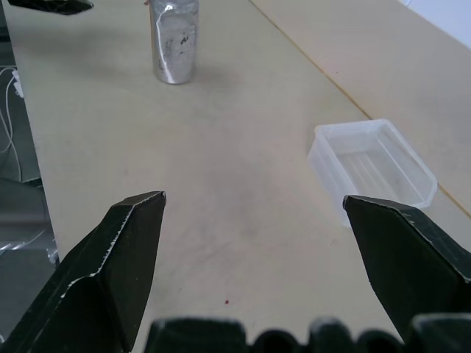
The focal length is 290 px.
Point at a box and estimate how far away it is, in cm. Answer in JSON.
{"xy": [372, 165], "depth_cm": 33.8}
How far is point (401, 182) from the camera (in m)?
0.32
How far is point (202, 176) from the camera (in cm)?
29.6
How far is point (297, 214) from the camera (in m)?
0.29
